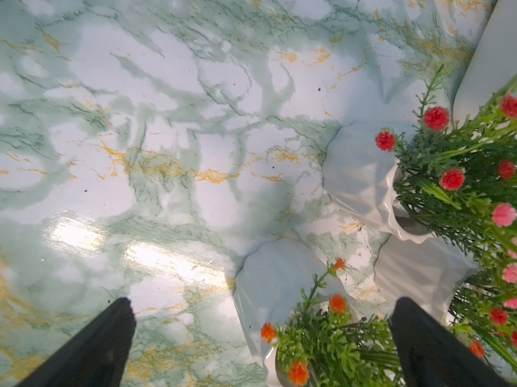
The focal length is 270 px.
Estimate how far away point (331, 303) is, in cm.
13.9
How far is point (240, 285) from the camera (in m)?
0.235
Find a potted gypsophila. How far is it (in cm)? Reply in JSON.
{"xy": [337, 353], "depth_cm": 13.5}
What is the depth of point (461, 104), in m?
0.292
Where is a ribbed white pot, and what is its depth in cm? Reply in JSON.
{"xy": [358, 167], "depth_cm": 21.7}
